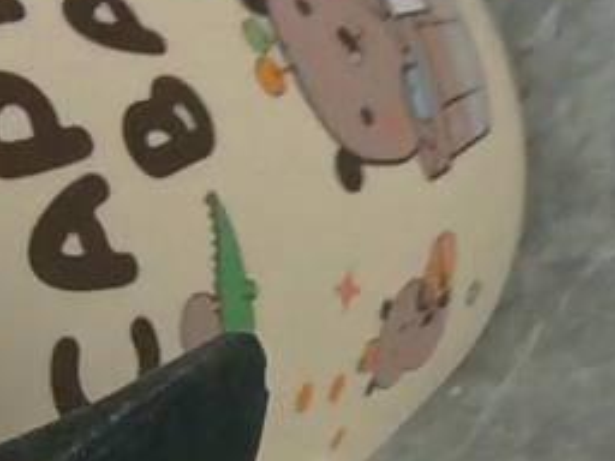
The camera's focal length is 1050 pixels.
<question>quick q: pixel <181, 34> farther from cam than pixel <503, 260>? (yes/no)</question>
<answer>no</answer>
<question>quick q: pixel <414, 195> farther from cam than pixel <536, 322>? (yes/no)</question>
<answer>no</answer>
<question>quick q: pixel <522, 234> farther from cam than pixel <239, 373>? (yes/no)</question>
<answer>yes</answer>
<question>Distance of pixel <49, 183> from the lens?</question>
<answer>16.8 centimeters</answer>
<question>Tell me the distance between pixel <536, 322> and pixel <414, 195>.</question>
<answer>11.4 centimeters</answer>
